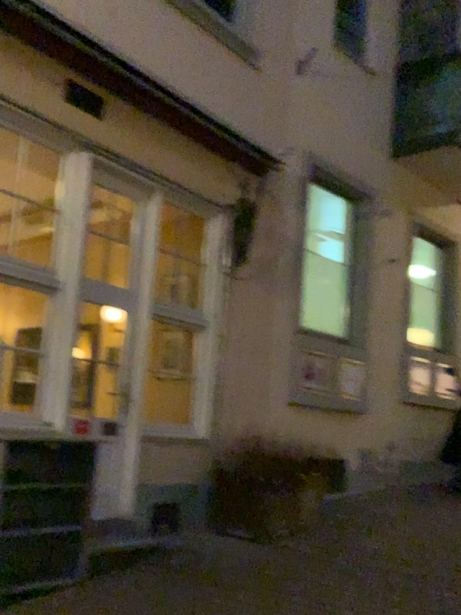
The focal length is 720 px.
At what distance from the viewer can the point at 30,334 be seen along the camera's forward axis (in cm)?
470

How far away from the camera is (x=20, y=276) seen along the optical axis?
4.59 meters

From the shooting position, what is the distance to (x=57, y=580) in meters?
4.27

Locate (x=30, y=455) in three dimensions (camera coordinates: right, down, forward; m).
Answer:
(-1.25, 0.93, 4.42)

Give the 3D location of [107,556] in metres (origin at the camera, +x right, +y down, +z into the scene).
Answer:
(-0.81, 1.65, 4.68)

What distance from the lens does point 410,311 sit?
13.9ft

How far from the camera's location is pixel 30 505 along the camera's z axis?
444cm

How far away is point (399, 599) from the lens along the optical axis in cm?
415

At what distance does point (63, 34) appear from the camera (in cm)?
453

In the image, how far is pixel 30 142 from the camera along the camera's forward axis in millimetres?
4800

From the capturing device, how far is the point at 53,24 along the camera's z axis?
446 centimetres
